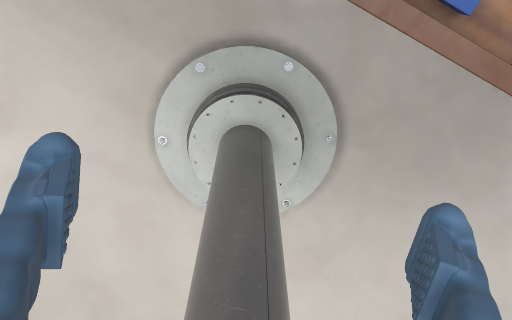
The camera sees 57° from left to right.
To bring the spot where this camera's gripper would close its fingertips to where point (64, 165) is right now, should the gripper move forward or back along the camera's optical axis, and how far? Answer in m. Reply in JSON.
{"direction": "back", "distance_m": 0.027}

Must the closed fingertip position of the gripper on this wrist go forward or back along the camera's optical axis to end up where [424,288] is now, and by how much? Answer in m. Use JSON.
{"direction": "back", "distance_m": 0.027}

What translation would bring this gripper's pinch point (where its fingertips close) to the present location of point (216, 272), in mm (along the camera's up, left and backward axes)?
(-140, 53, -479)

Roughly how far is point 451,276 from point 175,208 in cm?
141.7

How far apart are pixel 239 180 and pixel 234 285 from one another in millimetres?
334

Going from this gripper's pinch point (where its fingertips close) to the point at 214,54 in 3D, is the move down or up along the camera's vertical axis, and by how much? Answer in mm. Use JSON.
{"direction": "up", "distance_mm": 307}

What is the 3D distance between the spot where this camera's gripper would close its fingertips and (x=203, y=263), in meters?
0.549

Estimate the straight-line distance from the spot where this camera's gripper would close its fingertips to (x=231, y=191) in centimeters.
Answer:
71.4

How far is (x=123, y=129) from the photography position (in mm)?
1414

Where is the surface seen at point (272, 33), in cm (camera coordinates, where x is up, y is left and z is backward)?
(35.4, -4.6, -131.0)

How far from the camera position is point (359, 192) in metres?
1.497

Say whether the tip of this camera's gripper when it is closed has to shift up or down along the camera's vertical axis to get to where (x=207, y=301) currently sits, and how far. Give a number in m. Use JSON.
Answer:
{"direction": "down", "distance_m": 0.165}

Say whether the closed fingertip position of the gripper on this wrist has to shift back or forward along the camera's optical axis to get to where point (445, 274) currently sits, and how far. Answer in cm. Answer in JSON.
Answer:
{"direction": "back", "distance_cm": 3.6}

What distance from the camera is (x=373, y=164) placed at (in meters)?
1.461

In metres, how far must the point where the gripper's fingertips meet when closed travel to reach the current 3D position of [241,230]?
0.582

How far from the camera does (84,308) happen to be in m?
1.664

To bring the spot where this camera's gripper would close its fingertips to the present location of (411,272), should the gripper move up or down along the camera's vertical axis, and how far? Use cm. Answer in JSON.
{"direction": "down", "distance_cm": 2.4}

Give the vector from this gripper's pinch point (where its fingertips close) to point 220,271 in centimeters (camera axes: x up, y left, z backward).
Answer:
(-13.9, 4.8, -47.8)

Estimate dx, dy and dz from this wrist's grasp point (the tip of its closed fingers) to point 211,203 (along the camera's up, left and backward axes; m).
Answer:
(-0.066, 0.083, -0.719)

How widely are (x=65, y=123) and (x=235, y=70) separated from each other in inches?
21.39
